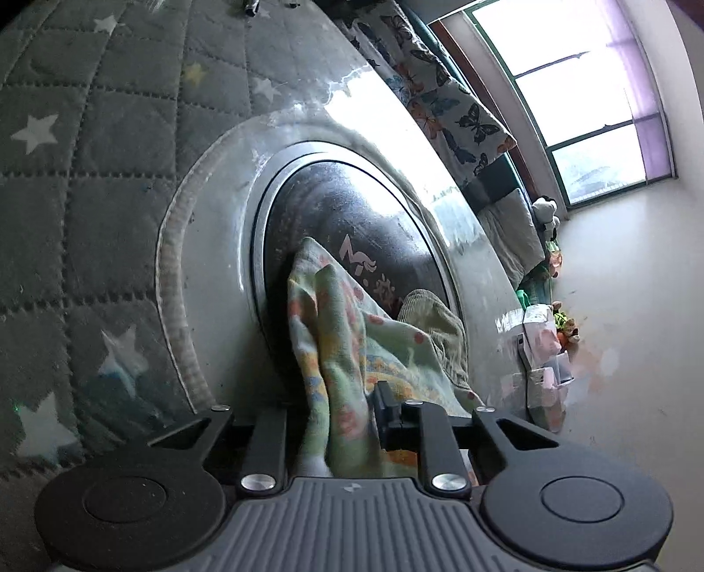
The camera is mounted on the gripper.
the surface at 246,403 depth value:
133 mm
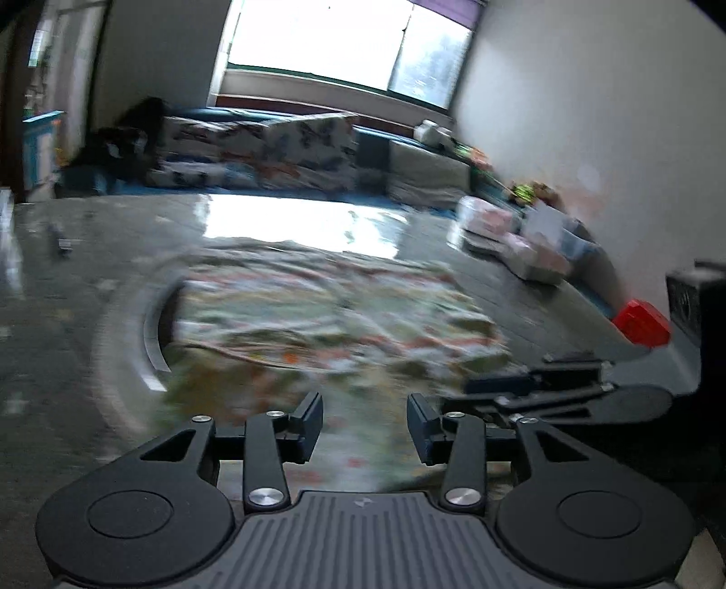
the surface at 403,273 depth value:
430 mm
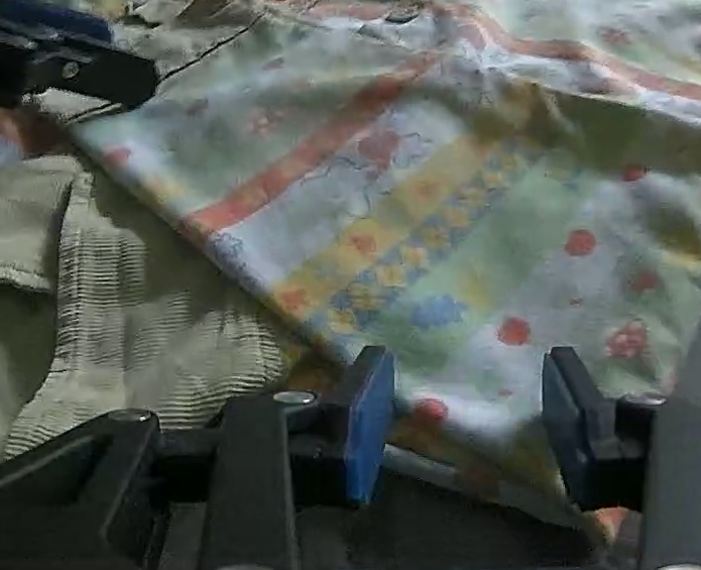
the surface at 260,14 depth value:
283 mm
